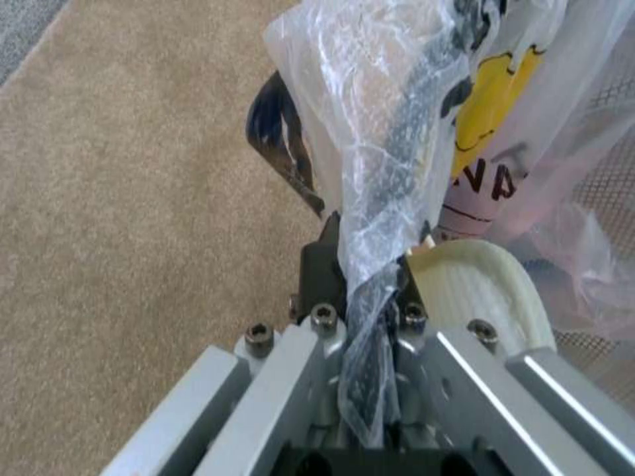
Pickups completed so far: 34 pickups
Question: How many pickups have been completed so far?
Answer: 34 pickups

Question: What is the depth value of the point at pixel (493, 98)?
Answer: 5.6 in

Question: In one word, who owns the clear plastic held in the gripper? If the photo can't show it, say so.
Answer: Unknown

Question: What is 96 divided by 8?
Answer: 96 divided by 8 is 12.

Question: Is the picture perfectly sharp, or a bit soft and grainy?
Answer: A bit soft and grainy

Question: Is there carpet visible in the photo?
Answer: Yes

